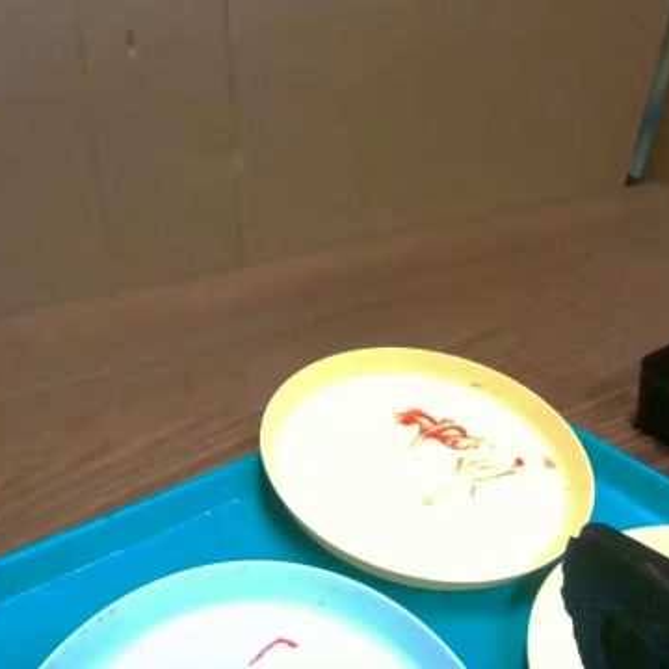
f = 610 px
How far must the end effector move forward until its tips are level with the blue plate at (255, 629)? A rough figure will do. 0.11 meters.
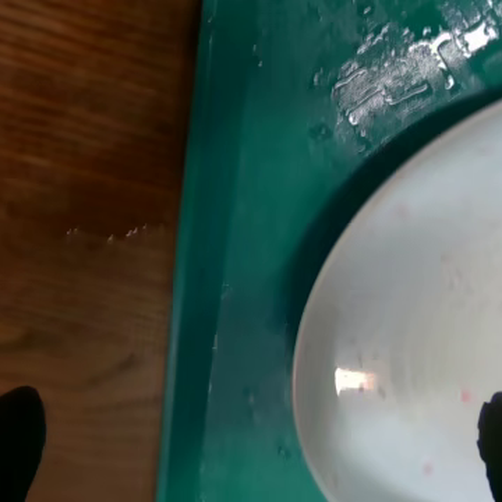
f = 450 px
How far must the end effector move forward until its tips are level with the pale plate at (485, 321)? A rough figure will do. 0.06 meters.
